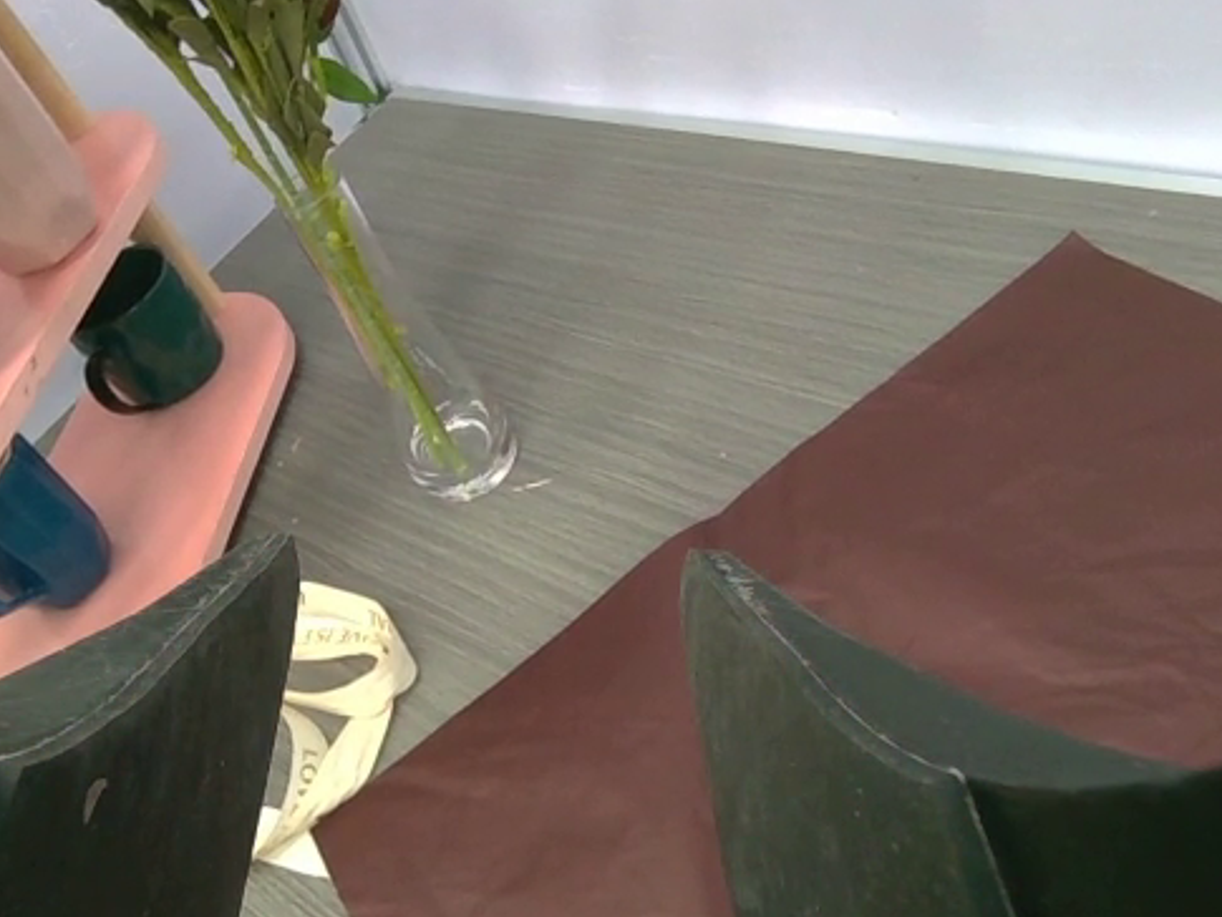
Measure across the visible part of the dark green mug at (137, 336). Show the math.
True size ≈ 9.1 cm
Edges: (86, 373), (192, 297)
Size in pixels = √((192 − 86)² + (373 − 297)²) = 130 px
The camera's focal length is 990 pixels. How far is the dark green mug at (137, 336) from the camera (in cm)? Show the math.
Depth = focal length × true size ÷ size in pixels = 990 × 9.1 ÷ 130 = 69.3 cm
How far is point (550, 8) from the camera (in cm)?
79.8
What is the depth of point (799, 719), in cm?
9.2
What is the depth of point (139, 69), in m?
0.839
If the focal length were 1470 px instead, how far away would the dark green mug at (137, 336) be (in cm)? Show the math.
Depth = focal length × true size ÷ size in pixels = 1470 × 9.1 ÷ 130 = 102.9 cm
